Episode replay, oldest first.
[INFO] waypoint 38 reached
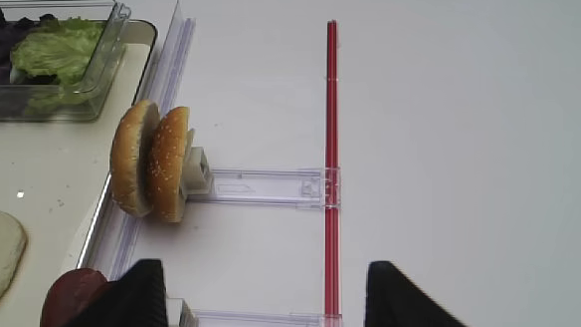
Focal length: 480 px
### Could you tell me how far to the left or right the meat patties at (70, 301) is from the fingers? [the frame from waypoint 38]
The TCP must translate sideways to align with the meat patties at (70, 301), by 0.121 meters left.

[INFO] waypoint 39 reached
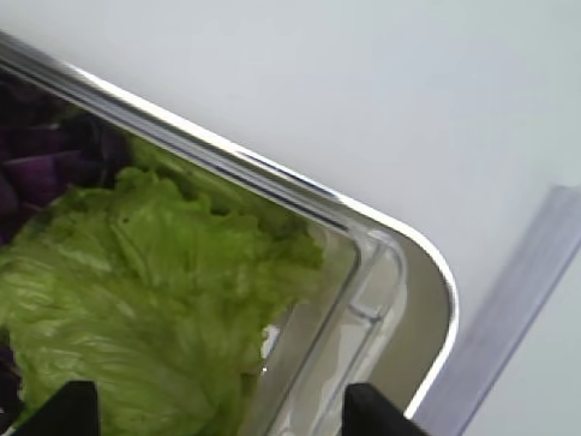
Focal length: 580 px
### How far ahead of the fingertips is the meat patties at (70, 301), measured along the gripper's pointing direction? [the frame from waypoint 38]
The forward offset of the meat patties at (70, 301) from the gripper's fingertips along the tool axis is 0.147 meters.

